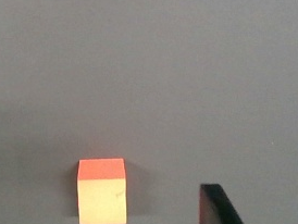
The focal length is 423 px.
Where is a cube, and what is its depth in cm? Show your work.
Pixel: (101, 190)
Edges: (77, 192), (126, 192)
Span in the image = 126 − 77 = 49 px
True span ≈ 6.2 cm
Depth = focal length × true span / span in the image = 423 × 6.2 / 49 = 53.5 cm
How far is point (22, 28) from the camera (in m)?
0.553
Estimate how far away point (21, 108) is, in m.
0.572
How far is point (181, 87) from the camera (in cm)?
56.6
